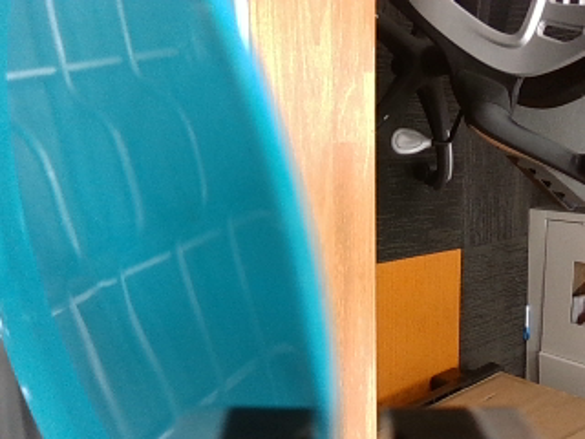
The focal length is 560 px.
Pixel x=553, y=256 lies at roughly 174cm from the camera.
Measured from the camera, pixel x=512, y=244 is 172cm away.
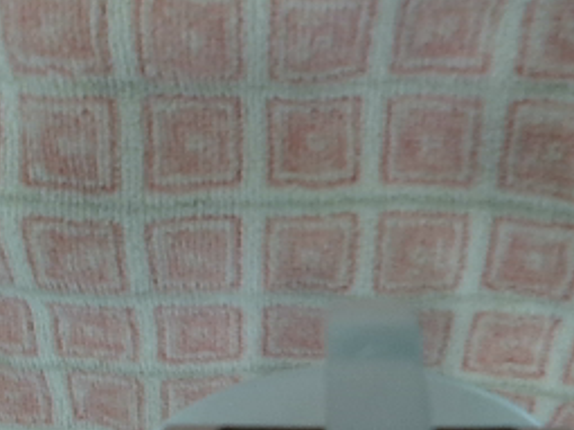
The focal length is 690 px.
Pixel x=106, y=262 lies at roughly 13cm from the camera.
Measured from the camera, pixel x=568, y=156 is 12cm away.
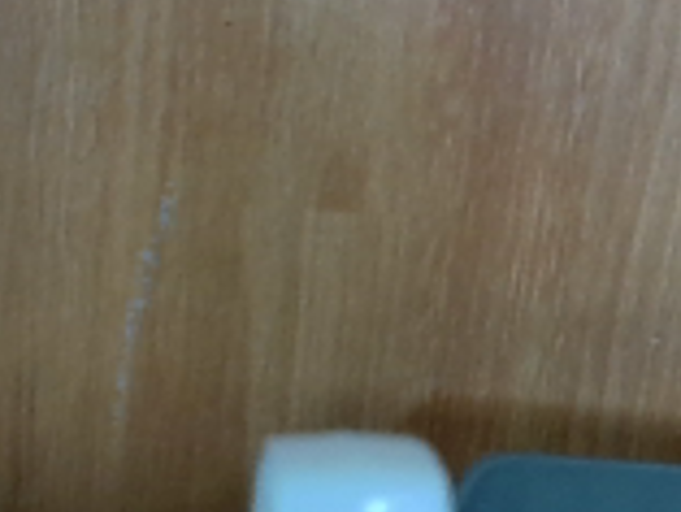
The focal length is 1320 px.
Pixel x=41, y=75 lies at roughly 20cm from the camera.
Measured from the camera, pixel x=275, y=236 is 21cm away.
